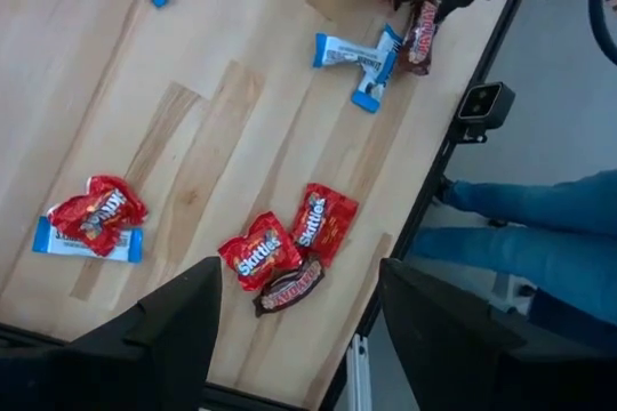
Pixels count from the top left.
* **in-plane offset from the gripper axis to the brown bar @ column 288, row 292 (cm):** 1.0 to the right; 16.3 down
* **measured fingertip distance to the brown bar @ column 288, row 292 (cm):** 29.3
